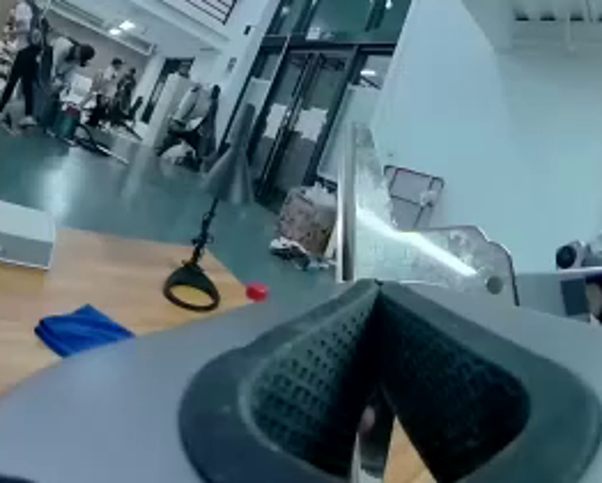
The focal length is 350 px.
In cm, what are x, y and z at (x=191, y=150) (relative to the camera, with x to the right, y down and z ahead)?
(-177.2, -136.0, 544.6)

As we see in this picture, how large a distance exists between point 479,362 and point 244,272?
2.674 metres

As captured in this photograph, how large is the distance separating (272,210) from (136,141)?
2699 millimetres

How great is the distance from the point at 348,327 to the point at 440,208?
9.640ft

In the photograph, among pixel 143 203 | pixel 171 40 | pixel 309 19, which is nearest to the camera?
pixel 143 203

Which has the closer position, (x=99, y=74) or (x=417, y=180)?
(x=417, y=180)

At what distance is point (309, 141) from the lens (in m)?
4.418

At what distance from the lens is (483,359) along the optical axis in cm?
7.2

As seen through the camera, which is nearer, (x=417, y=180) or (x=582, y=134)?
(x=582, y=134)

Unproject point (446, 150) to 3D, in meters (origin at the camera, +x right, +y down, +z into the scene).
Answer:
(1.253, -0.738, 2.746)

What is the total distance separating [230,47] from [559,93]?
5.172 m

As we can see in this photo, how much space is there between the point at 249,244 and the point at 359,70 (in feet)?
8.228

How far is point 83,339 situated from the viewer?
60.5 cm

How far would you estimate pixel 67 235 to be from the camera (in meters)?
0.945

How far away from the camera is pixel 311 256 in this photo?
11.058 ft

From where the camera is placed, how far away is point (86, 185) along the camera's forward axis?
9.769 feet

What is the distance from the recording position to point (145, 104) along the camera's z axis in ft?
18.253

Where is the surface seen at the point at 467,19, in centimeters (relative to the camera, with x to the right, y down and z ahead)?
(156.9, -205.6, 256.1)

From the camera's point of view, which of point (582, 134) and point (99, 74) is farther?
point (99, 74)

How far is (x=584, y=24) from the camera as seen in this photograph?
1768 millimetres

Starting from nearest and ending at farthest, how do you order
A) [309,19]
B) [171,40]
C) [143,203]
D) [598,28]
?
[598,28] < [143,203] < [309,19] < [171,40]

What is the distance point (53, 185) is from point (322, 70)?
344.4 cm

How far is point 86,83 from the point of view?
15.724ft
